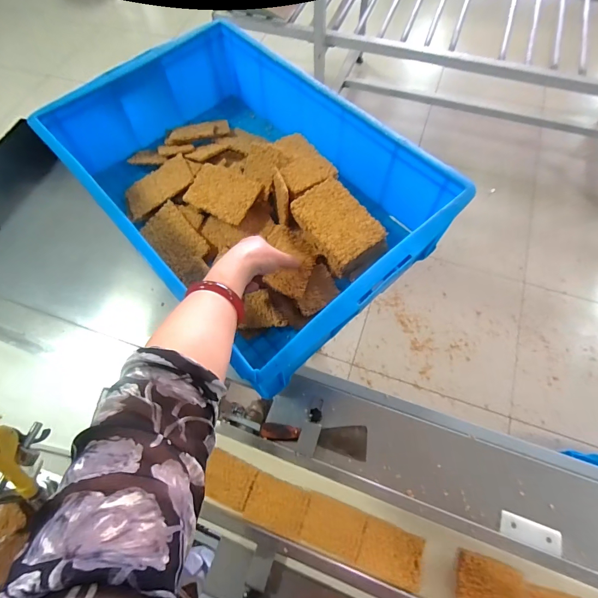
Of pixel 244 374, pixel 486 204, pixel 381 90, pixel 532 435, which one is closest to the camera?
pixel 244 374

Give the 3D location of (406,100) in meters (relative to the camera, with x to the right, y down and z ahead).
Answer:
(0.577, -1.066, 1.938)

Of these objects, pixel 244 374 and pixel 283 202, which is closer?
pixel 244 374

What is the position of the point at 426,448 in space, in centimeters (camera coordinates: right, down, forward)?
(21.0, 24.6, 58.9)

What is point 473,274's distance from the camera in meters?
1.538

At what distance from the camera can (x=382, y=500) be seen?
55.6cm

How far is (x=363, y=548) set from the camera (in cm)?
52.7

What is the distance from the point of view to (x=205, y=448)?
0.291 m

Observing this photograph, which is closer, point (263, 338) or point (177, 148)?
point (263, 338)

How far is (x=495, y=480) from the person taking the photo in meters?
0.564

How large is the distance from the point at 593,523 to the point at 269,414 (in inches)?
20.24

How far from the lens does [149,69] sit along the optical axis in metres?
0.698

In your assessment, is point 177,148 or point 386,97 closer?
point 177,148

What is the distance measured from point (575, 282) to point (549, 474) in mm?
1302

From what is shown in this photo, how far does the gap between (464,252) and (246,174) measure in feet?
4.029

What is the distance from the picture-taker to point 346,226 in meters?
0.549

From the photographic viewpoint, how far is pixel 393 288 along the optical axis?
149.9 centimetres

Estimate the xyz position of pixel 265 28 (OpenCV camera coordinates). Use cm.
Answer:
(-14.1, -115.7, 153.6)

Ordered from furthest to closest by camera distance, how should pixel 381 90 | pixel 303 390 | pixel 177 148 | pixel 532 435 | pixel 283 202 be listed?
pixel 381 90
pixel 532 435
pixel 177 148
pixel 303 390
pixel 283 202

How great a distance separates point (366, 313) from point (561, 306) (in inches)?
30.67

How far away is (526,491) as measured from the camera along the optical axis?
0.555 metres

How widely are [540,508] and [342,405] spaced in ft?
1.079

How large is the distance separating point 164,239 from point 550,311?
4.879 ft
